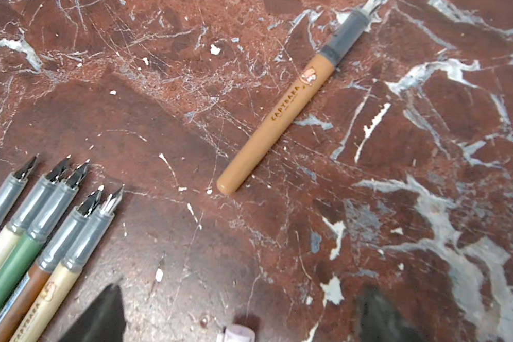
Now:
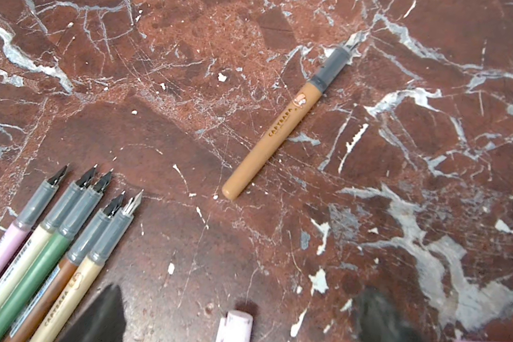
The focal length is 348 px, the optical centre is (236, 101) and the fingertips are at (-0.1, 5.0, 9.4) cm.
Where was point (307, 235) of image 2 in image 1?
[318, 236]
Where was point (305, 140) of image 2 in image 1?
[315, 123]
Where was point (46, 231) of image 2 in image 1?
[13, 233]
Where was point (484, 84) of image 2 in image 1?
out of view
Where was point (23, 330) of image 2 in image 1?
out of view
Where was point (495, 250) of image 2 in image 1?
out of view
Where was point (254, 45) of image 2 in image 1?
[253, 10]
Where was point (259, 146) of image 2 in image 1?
[260, 131]
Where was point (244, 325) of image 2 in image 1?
out of view
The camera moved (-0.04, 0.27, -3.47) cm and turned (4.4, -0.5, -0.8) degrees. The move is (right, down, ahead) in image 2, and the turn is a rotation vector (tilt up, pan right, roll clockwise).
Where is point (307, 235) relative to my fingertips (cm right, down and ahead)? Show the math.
Same point in image 1: (318, 236)
Lens distortion: small
Corrected for the turn = (318, 236) rotated by (-4.4, 0.5, 0.8) degrees = (322, 269)
Parallax in y = 269 - 235 = 34 px
Pixels from centre = 269 - 101 = 168 px
Depth = (focal length * move down - pixels from centre * move ahead) / parallax = (348 * 0.27 - 168 * (-3.47)) / 34 = (93.96 - (-582.96)) / 34 = 676.92 / 34 = 19.9 cm
Right of the camera ≈ 4.1 cm
Down from the camera ≈ 7.2 cm
From the fingertips = (right, down, depth) - fingertips = (4.1, 7.2, 19.9) - (-0.1, 5.0, 9.4) = (4.2, 2.2, 10.5) cm
Between the fingers? no
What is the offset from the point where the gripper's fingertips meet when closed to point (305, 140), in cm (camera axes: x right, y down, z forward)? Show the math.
Same point in image 1: (315, 123)
Lens distortion: small
Corrected for the turn = (315, 123) rotated by (-4.4, 0.5, 0.8) degrees = (318, 151)
Parallax in x = 318 - 305 = 13 px
Pixels from centre = 318 - 236 = 82 px
Depth = (focal length * move right - pixels from centre * move ahead) / parallax = (348 * (-0.04) - 82 * (-3.47)) / 13 = (-13.92 - (-284.54)) / 13 = 270.62 / 13 = 20.8 cm
Right of the camera ≈ 4.2 cm
Down from the camera ≈ 2.2 cm
From the fingertips = (right, down, depth) - fingertips = (4.2, 2.2, 20.8) - (-0.1, 5.0, 9.4) = (4.3, -2.8, 11.4) cm
Between the fingers? no
